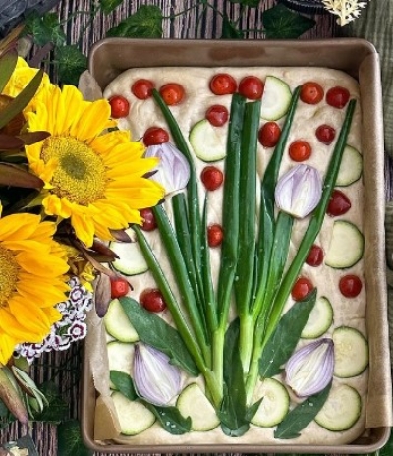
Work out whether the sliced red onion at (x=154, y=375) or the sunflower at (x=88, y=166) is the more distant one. sliced red onion
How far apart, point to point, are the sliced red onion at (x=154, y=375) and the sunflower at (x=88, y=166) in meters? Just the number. 0.272
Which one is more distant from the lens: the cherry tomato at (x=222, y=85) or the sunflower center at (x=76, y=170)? cherry tomato
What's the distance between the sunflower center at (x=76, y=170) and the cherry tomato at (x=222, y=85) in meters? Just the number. 0.286
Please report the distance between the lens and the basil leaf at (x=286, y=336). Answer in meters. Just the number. 1.081
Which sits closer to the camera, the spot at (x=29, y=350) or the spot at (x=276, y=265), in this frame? spot at (x=29, y=350)
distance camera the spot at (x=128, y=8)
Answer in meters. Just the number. 1.169
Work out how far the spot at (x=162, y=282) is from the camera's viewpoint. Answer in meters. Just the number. 1.081
